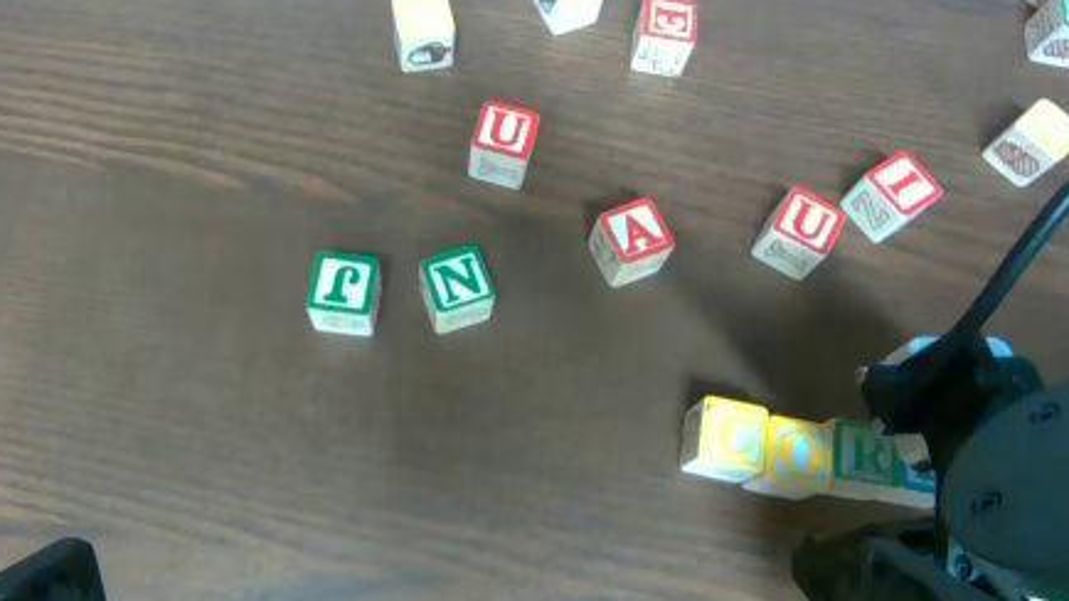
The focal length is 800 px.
camera-to-green-lettered cube at pixel (348, 277) distance ... 375 millimeters
the green-lettered cube at pixel (348, 277) width ... 31 millimeters
